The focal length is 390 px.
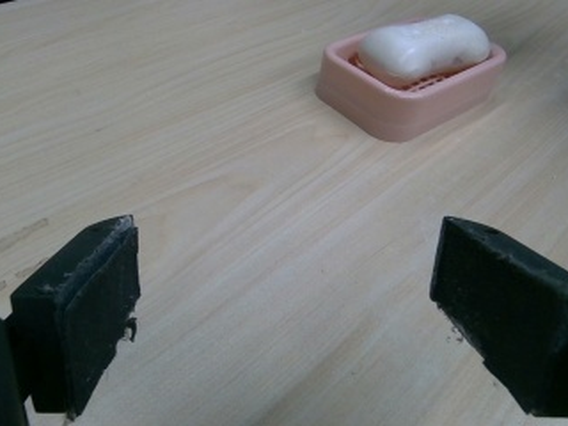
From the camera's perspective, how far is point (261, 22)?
372mm

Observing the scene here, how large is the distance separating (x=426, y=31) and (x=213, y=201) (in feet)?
0.614

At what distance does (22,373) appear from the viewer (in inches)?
2.49

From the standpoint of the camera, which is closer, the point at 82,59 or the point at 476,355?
the point at 476,355

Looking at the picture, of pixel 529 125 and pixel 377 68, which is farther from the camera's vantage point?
pixel 529 125

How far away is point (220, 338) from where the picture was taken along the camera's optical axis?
167 millimetres

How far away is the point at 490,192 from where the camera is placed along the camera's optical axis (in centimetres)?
24.4

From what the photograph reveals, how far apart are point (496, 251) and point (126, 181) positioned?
0.197m

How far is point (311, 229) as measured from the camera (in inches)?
8.32

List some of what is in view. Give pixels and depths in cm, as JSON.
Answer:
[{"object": "pink soap dish", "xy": [410, 110], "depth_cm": 25.2}]

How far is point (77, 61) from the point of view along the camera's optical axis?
301 millimetres

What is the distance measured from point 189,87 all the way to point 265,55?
79 millimetres

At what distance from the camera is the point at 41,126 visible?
0.806ft

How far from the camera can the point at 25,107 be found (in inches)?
10.15

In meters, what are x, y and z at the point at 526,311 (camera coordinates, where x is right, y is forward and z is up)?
(0.044, 0.074, -0.018)

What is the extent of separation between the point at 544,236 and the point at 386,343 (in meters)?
0.119

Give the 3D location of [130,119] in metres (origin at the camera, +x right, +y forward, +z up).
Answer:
(-0.106, 0.258, 0.065)

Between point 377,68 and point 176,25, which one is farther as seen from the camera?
point 176,25
